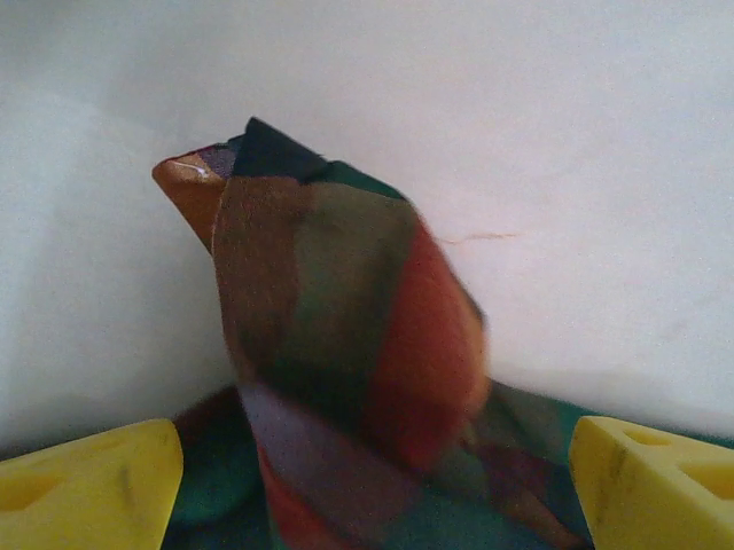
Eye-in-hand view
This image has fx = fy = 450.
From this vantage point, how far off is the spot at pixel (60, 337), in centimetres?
It's about 16.3 centimetres away.
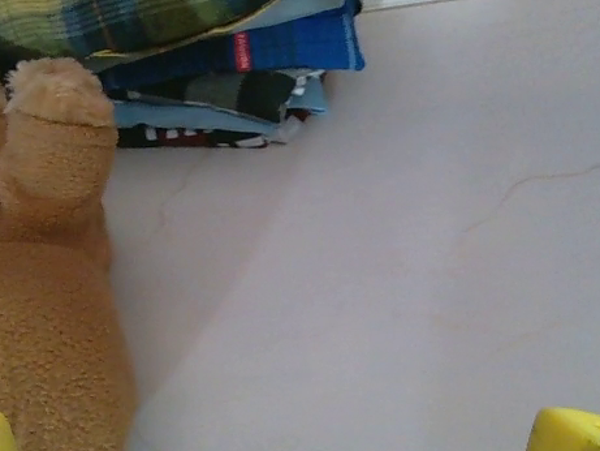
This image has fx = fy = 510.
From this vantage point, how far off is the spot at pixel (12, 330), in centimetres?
It's about 15.7 centimetres away.
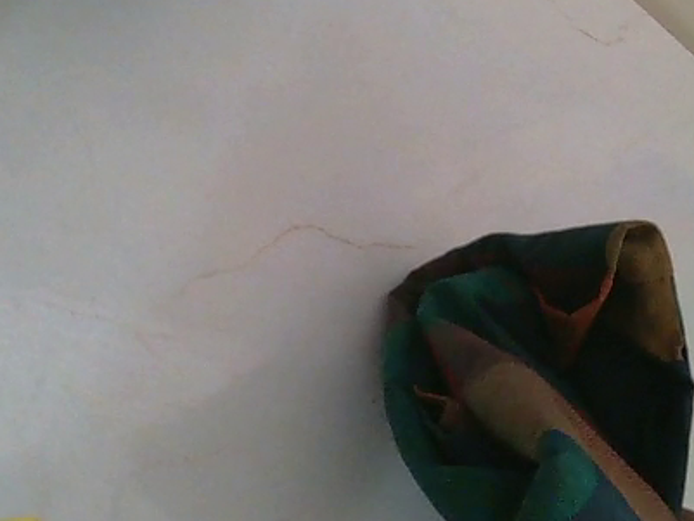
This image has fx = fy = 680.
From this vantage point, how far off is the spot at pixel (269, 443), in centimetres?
It's about 28.3 centimetres away.
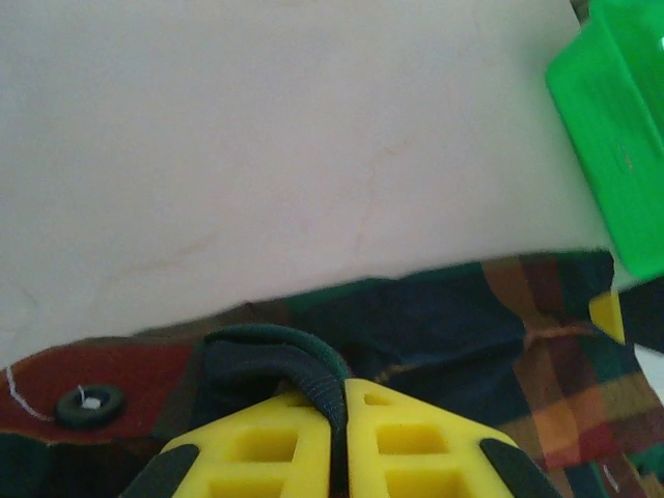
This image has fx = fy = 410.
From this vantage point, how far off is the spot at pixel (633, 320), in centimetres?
It's about 27.0 centimetres away.
